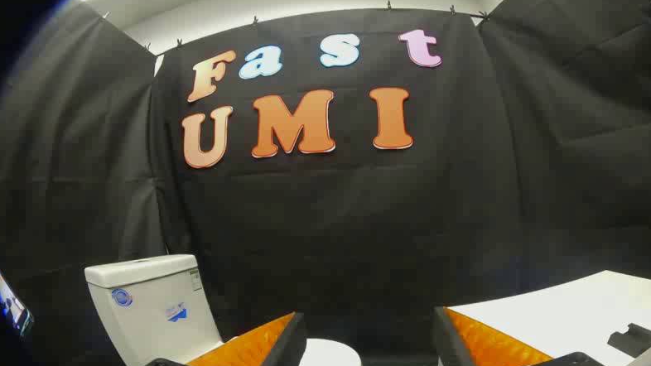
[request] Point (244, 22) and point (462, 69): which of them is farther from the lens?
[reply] point (244, 22)
